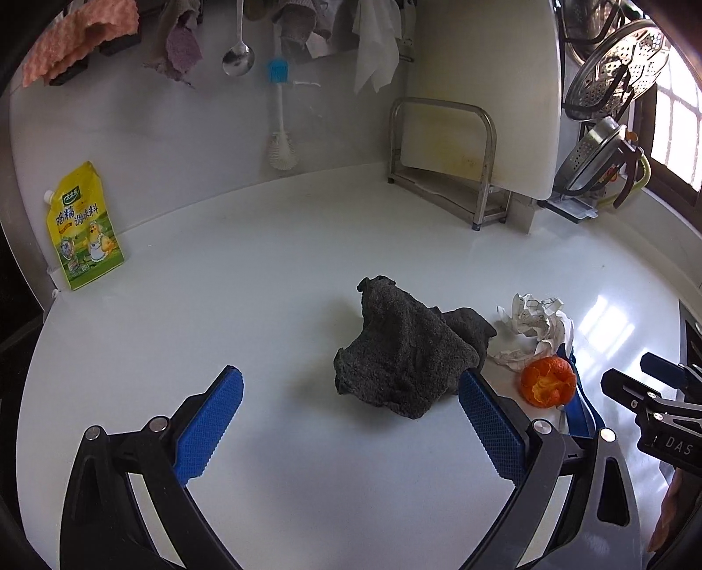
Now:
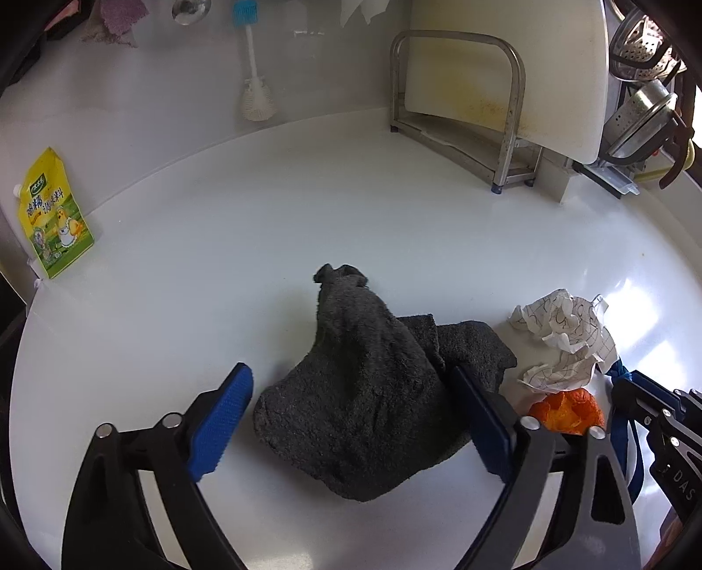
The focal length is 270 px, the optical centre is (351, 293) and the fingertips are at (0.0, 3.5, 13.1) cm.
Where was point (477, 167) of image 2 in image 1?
[459, 211]
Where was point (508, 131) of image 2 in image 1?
[484, 181]
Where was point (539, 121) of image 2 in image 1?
[507, 171]
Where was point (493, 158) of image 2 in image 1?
[472, 203]
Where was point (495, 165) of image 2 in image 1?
[474, 208]
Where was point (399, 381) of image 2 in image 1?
[425, 336]
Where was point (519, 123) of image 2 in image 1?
[492, 174]
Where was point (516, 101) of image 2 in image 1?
[489, 156]
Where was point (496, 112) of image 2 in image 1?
[474, 166]
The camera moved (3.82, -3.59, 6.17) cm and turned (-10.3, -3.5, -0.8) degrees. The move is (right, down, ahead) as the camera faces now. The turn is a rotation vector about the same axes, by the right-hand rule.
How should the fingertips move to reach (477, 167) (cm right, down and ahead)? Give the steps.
In image 1: (459, 211)
Lens distortion: too large to triangulate
Depth ≈ 25.3 cm
Right of the camera ≈ 14.0 cm
Down from the camera ≈ -14.0 cm
From the fingertips = (right, down, depth) - fingertips = (14.0, -14.0, 25.3) - (0.0, 3.5, 13.1) = (14.0, -17.5, 12.2) cm
Between the fingers? no
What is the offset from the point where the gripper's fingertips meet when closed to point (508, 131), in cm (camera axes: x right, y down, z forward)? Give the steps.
In image 1: (484, 181)
Lens distortion: too large to triangulate
Depth ≈ 18.8 cm
Right of the camera ≈ 14.9 cm
Down from the camera ≈ -15.3 cm
From the fingertips = (right, down, depth) - fingertips = (14.9, -15.3, 18.8) - (0.0, 3.5, 13.1) = (14.9, -18.8, 5.7) cm
Between the fingers? no
